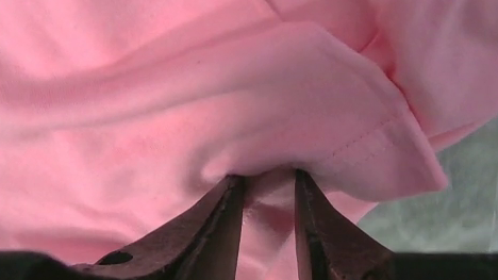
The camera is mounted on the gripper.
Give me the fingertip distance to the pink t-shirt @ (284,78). 0.04 m.
